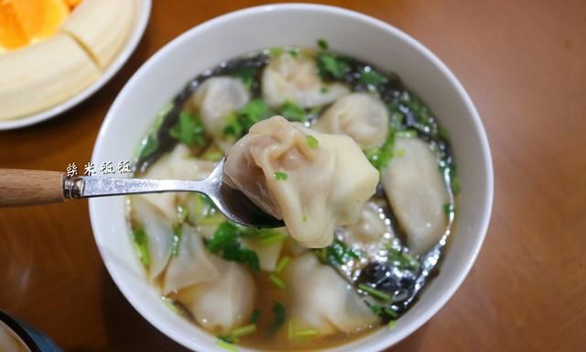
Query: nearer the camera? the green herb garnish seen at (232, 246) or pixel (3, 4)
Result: The green herb garnish seen at (232, 246)
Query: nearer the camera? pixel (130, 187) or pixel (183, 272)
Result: Pixel (130, 187)
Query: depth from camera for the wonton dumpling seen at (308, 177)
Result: Approximately 11.2 inches
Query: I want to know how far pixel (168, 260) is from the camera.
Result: Approximately 12.8 inches
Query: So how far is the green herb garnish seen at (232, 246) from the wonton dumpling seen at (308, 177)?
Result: Approximately 2.2 inches
